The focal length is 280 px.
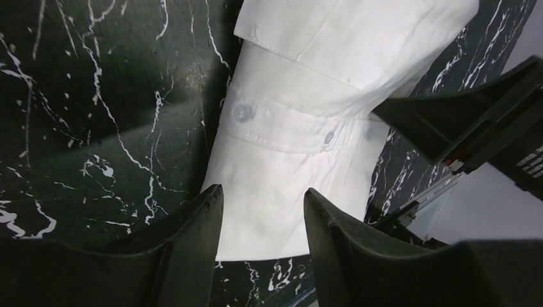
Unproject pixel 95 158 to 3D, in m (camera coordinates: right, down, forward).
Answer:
(-0.104, 0.002, 0.167)

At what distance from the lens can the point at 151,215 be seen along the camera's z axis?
0.211 meters

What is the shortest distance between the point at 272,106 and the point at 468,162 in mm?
169

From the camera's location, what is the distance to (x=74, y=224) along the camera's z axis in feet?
0.585

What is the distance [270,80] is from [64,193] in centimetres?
14.3

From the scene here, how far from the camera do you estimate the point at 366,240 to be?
0.244ft

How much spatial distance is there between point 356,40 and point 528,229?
0.722m

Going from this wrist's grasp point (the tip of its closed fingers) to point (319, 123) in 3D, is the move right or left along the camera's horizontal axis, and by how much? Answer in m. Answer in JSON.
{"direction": "right", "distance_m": 0.041}

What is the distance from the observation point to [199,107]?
0.190 meters

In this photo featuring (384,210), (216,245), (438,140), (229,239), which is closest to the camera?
(216,245)

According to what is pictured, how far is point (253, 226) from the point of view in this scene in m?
0.216

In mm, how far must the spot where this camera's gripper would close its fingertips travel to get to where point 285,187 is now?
64

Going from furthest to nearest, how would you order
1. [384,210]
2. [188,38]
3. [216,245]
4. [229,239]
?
[384,210]
[229,239]
[188,38]
[216,245]

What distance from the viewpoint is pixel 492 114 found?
7.96 inches

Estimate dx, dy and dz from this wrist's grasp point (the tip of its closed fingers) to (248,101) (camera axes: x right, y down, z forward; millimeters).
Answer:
(-9, -52, 24)

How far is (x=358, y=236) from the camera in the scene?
0.079m

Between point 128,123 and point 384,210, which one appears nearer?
point 128,123

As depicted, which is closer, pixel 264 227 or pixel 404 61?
pixel 404 61

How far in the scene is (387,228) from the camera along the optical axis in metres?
0.539

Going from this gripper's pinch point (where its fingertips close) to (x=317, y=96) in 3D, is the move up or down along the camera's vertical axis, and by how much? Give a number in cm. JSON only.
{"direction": "up", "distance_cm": 5.7}

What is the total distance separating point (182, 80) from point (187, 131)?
3.7cm

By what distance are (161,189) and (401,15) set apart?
0.201 meters

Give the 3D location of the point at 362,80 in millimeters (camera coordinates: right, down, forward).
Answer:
(65, -51, 186)

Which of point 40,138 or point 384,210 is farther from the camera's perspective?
point 384,210

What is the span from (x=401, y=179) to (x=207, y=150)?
387mm

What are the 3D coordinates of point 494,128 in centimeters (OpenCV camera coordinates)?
(17.7, -2.1, 21.2)

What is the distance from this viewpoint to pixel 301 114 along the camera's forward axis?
18.8 centimetres
